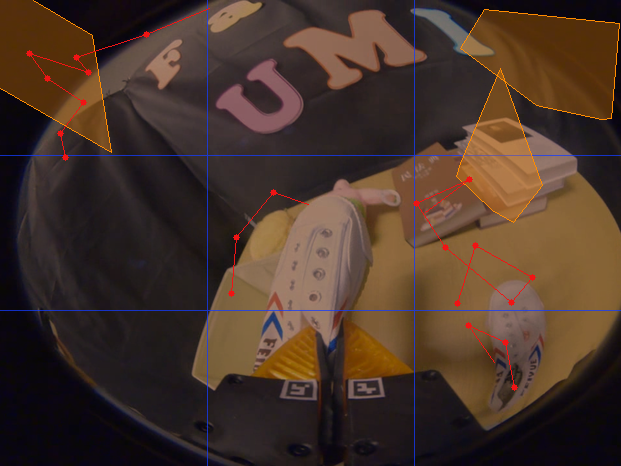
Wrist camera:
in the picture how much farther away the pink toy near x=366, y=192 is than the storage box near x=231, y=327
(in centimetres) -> 11.0
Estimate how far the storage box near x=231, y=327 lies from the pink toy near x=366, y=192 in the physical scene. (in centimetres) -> 44.2
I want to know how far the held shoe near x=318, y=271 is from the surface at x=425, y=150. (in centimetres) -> 53.7
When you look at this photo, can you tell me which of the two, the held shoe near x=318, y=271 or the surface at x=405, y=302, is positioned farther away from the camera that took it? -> surface at x=405, y=302
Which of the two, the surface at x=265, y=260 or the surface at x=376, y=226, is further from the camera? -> surface at x=376, y=226
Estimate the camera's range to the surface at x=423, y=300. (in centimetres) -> 30.2
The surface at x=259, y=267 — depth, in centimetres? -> 38.4
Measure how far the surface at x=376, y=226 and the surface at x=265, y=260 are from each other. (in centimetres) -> 27.5
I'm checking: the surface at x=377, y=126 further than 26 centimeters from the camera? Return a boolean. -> True
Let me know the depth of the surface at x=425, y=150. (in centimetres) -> 47.5
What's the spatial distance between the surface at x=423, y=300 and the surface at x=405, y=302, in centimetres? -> 3.2
